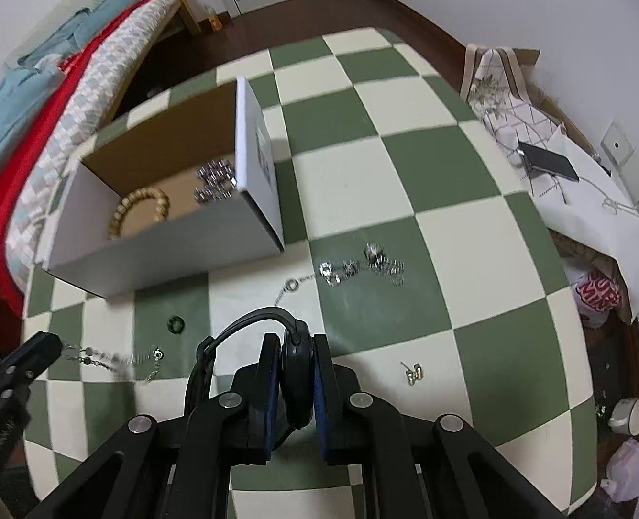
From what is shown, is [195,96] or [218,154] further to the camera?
[218,154]

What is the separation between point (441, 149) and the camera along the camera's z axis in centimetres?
21.4

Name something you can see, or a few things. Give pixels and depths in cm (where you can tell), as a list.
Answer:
- black headphones (297,373): 10.2 cm
- silver chain (115,356)

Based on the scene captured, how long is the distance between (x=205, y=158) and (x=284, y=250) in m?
0.13

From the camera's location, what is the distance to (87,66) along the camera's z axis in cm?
54.0

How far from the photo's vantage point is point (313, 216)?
20.9 centimetres

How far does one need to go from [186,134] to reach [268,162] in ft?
0.29

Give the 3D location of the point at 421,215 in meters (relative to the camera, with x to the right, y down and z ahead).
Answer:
(0.071, -0.030, 0.195)

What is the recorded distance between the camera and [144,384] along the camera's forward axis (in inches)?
7.03

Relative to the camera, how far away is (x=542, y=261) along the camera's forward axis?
0.541 ft

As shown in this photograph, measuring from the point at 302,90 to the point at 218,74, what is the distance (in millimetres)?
148

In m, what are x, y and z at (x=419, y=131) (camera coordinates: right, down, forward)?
(0.086, -0.109, 0.225)

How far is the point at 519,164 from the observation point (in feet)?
1.59

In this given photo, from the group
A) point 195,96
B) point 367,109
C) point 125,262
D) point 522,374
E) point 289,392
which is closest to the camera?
point 289,392

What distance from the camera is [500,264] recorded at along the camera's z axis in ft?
0.56

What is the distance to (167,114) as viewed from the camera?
0.647 feet

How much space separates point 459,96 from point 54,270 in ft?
1.27

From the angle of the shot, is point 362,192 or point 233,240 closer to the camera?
point 233,240
